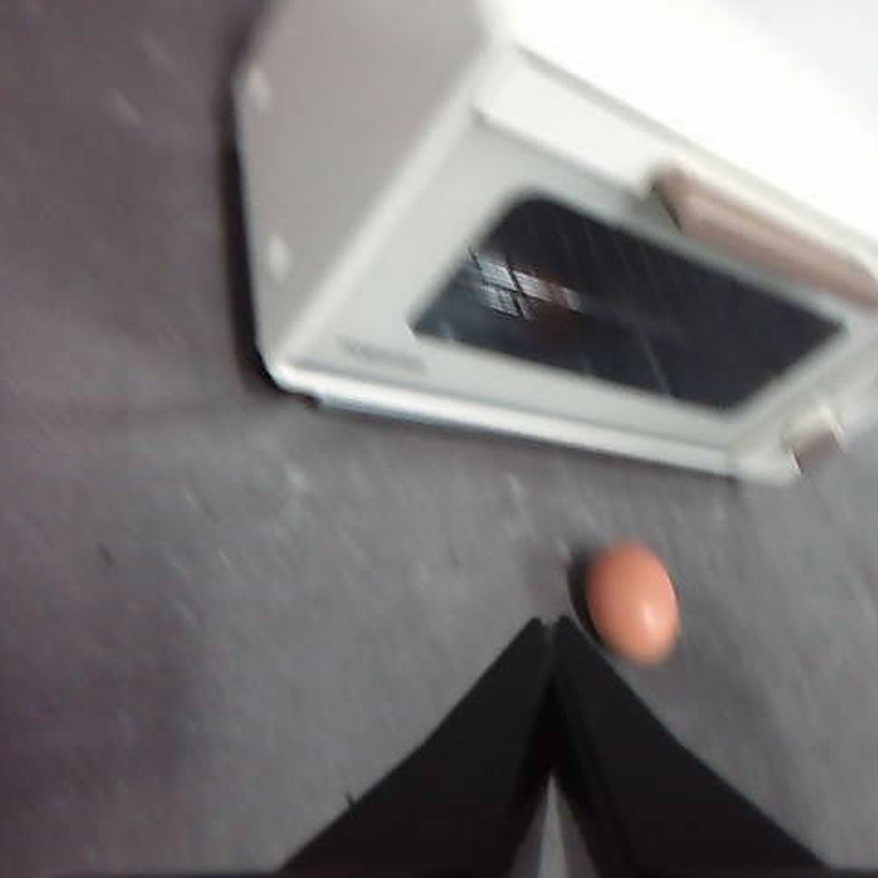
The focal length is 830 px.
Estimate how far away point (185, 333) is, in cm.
36.8
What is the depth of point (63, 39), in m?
0.43
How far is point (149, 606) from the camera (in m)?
0.29
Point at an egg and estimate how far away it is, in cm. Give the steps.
Pixel: (633, 608)
Endpoints: (612, 545), (652, 663)
Span in pixels = sqrt((652 - 612)**2 + (663 - 545)**2) = 125 px
True span ~ 6.1 cm
Depth = focal length * true span / span in pixels = 830 * 6.1 / 125 = 40.5 cm
